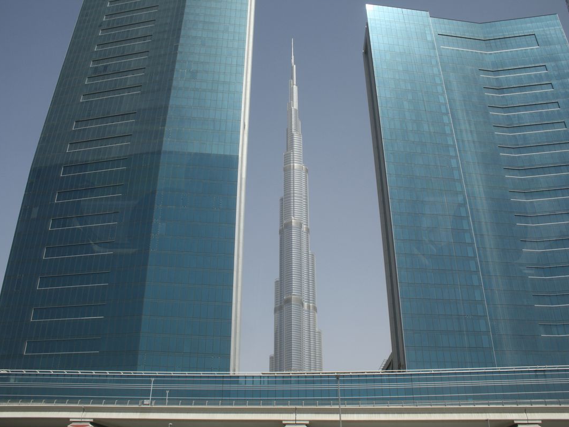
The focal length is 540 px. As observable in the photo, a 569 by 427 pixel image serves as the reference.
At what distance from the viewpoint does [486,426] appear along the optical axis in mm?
77157

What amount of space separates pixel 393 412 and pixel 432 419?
5.50 m

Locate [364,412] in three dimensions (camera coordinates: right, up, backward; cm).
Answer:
(1153, -2867, -7793)

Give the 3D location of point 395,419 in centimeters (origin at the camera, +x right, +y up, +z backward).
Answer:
(1585, -2940, -7719)

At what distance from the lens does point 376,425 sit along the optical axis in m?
77.9

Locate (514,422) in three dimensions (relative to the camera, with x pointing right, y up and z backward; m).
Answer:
(32.40, -29.47, -75.99)

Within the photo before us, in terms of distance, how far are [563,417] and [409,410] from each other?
2117cm

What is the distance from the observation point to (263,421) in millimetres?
78804

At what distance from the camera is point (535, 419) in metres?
75.1

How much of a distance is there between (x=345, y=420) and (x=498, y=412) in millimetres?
21540

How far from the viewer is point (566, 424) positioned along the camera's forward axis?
76.0 metres

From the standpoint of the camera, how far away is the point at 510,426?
76.8 metres

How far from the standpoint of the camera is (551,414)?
249 ft

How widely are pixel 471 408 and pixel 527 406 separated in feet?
25.6

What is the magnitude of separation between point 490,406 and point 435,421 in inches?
321

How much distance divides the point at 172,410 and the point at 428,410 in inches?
1458

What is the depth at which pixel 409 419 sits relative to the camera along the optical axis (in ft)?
252

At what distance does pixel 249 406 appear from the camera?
79.8 meters
